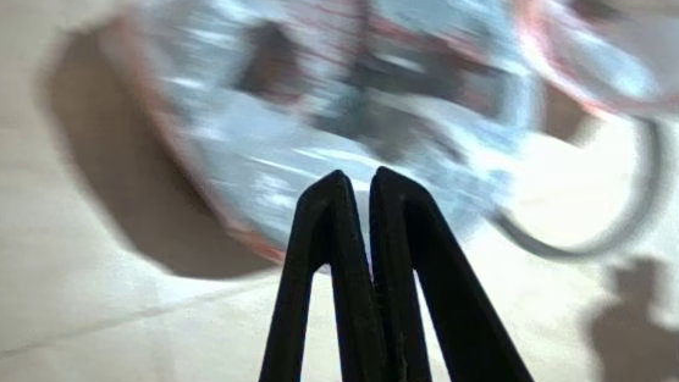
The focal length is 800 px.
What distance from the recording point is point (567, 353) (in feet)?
2.985

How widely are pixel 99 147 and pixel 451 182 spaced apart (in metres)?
0.358

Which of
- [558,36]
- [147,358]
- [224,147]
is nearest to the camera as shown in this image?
[224,147]

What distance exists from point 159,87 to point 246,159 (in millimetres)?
77

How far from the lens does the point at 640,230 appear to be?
95.6cm

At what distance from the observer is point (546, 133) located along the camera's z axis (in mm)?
919

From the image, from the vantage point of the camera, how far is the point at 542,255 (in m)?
0.907

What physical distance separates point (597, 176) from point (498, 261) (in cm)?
16.4

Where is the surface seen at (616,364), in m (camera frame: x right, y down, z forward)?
(0.319, 0.202, 0.931)

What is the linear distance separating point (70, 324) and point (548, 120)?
1.856ft

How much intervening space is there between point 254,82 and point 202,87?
0.066 metres

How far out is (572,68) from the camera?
2.893 feet

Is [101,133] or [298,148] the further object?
[101,133]

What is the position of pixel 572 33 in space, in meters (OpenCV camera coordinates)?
(0.245, -0.167, 0.870)

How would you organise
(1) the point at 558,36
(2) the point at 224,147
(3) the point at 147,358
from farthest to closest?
(1) the point at 558,36, (3) the point at 147,358, (2) the point at 224,147

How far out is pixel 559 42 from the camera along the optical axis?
889 millimetres

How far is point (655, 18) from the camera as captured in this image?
0.821 metres

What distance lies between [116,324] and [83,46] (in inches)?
10.50

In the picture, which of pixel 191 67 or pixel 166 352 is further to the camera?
pixel 166 352

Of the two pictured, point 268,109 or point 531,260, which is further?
point 531,260

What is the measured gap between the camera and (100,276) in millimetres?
738

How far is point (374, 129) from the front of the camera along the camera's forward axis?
2.035 feet

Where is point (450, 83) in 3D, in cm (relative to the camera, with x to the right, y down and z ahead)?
(7.9, -7.8, 59.4)
